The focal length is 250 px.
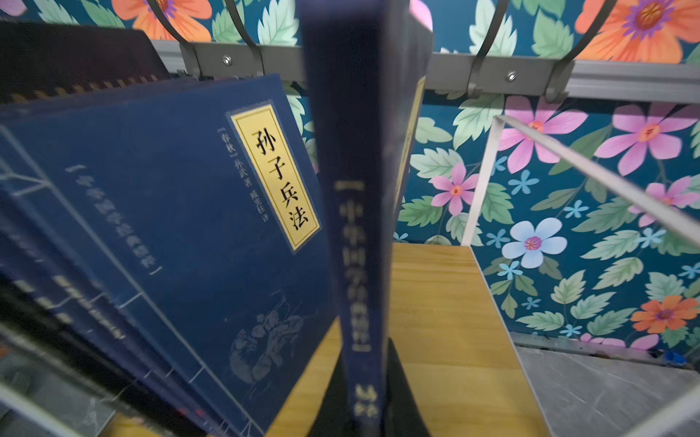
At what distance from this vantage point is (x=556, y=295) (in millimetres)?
419

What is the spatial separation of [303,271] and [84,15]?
408 mm

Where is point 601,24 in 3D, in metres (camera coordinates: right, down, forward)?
(0.180, -0.133, 0.187)

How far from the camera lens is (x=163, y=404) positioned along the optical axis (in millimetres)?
130

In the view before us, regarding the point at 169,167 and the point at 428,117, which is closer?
the point at 169,167

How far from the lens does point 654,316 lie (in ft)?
1.355

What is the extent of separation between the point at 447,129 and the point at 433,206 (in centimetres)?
10.8

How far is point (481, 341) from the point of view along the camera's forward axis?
0.697 ft

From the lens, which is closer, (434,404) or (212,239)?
(212,239)

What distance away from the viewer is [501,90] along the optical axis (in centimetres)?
24.7

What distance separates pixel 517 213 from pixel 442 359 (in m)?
0.250

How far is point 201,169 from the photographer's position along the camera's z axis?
0.124 metres

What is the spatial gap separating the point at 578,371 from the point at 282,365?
1.593ft

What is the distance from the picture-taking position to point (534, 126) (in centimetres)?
29.9

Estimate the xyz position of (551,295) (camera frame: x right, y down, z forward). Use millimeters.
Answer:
(316, 136, 420)

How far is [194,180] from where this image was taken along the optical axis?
121 millimetres

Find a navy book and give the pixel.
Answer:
[356,227]

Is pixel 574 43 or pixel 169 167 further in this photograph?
pixel 574 43
